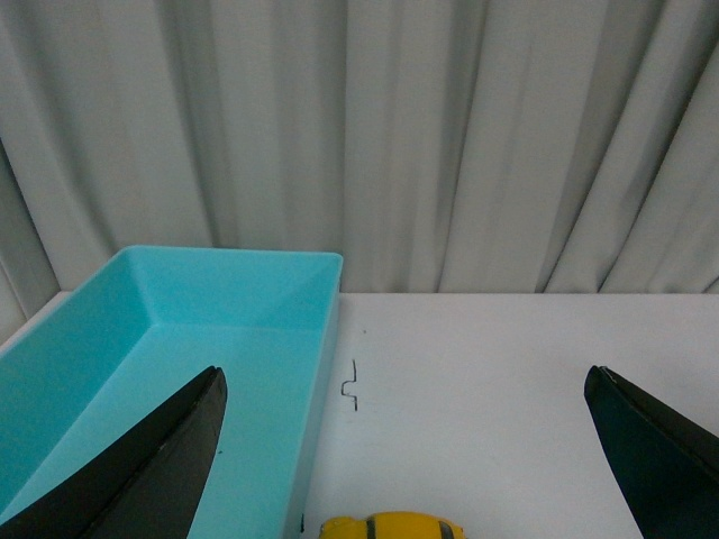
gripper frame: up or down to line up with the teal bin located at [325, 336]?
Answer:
down
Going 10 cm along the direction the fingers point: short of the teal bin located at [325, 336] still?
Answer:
yes
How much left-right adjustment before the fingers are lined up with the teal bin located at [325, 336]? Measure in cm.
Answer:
left 3.6 cm
